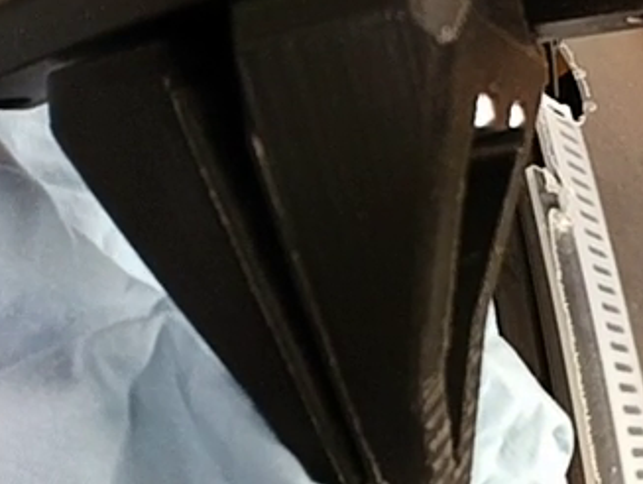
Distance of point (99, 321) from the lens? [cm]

12.6 centimetres.

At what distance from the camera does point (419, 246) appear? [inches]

About 2.4 inches.

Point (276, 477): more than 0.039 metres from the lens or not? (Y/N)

Y

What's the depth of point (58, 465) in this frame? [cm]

Maybe 10.4 centimetres.

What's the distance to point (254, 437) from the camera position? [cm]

Maybe 9.1 centimetres.

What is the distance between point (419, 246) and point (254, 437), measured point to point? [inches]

Roughly 1.7 inches.

